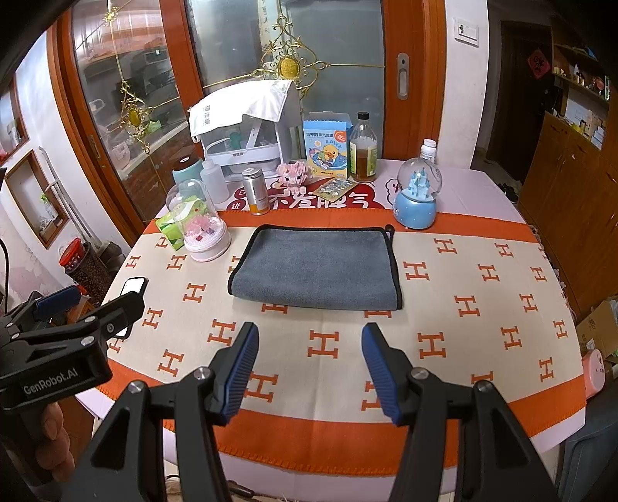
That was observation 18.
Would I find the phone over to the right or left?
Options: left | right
left
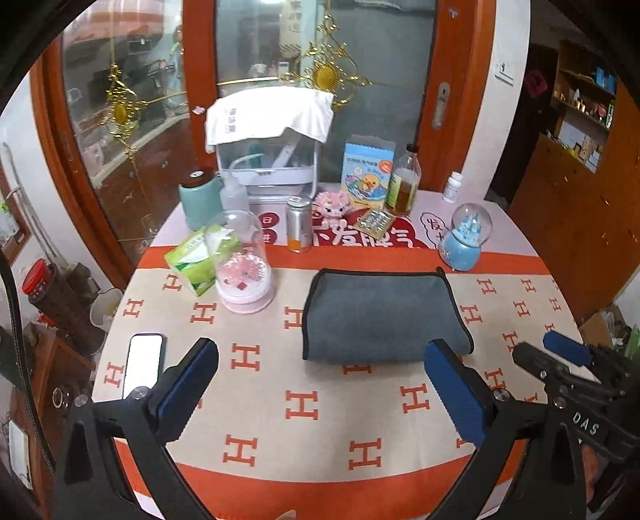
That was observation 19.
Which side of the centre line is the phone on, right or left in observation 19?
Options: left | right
left
